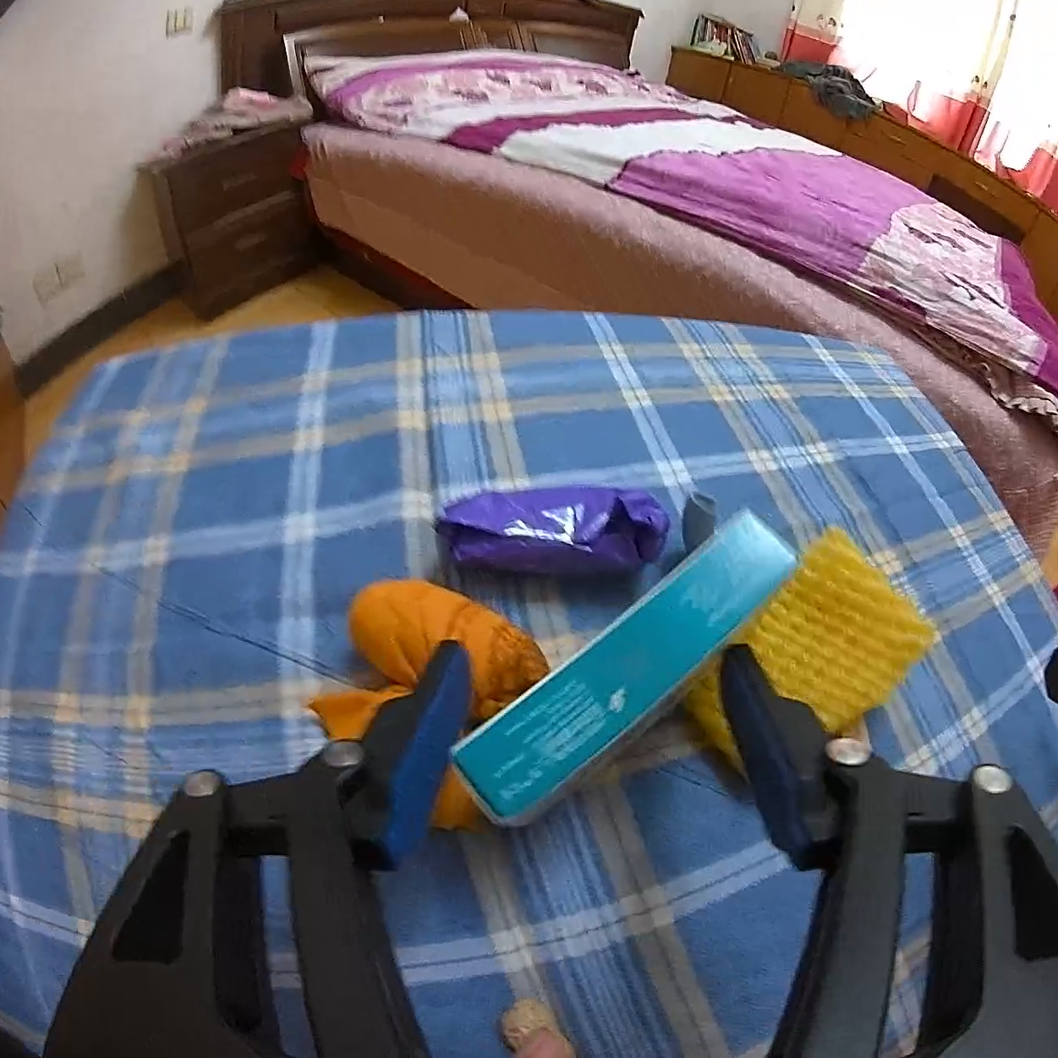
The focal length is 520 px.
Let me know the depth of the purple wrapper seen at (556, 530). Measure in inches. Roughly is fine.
The camera is separated from the purple wrapper seen at (556, 530) by 6 in.
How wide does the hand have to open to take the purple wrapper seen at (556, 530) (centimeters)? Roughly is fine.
In reality, the purple wrapper seen at (556, 530) is 3 cm wide.
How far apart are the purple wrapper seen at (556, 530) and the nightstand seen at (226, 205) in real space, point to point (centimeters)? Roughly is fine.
Measured in 3D, the distance from the purple wrapper seen at (556, 530) to the nightstand seen at (226, 205) is 148 cm.
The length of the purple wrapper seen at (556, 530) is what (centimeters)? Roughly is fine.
At its longest, the purple wrapper seen at (556, 530) measures roughly 7 cm.
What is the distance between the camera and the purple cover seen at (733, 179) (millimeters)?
Relative to the camera, the purple cover seen at (733, 179) sits at a depth of 700 mm.
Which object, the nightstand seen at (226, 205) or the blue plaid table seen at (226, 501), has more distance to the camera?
Between the nightstand seen at (226, 205) and the blue plaid table seen at (226, 501), the more distant from the lens is the nightstand.
